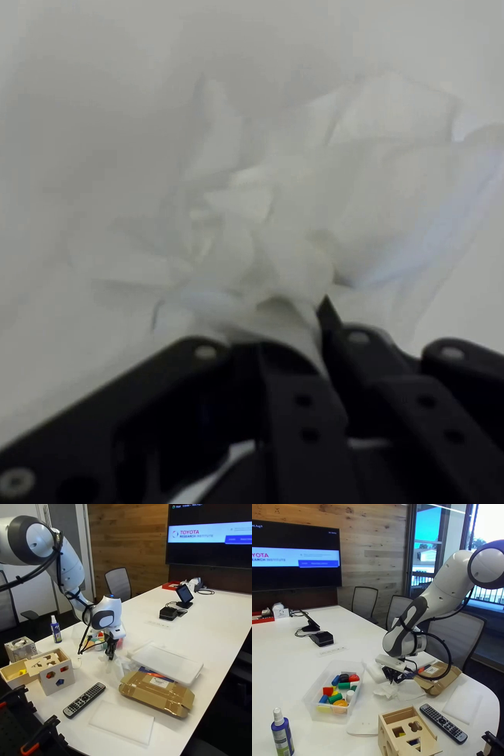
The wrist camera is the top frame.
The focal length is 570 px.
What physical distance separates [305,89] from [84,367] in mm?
137

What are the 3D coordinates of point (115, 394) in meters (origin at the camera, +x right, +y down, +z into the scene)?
(-0.025, 0.027, 0.104)

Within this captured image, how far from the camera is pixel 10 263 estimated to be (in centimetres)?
20.6

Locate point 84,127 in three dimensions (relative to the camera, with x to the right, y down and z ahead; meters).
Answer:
(-0.060, -0.045, 0.198)

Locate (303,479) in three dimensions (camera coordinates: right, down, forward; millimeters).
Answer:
(7, 31, 79)

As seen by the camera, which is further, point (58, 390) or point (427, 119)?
point (58, 390)

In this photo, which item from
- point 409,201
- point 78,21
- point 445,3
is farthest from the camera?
point 445,3

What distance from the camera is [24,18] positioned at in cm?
18.5

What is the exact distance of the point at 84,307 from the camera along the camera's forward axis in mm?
216

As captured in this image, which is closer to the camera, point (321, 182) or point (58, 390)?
point (321, 182)

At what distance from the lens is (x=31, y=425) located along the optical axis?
221 millimetres

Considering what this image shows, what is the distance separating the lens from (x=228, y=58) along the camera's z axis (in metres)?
0.202

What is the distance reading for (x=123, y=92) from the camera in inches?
7.79

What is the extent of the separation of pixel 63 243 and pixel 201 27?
0.093 metres

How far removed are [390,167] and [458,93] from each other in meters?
0.089

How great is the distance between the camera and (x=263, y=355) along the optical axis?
0.400 feet

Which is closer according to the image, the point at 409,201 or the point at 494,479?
the point at 494,479

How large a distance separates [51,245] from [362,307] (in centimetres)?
11.9

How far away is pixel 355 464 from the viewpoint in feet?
0.277

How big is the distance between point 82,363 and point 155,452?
12.9 centimetres

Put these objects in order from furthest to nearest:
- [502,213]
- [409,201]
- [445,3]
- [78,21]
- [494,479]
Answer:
[502,213] → [445,3] → [78,21] → [409,201] → [494,479]

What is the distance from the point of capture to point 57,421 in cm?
9.6

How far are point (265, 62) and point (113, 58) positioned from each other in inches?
2.12
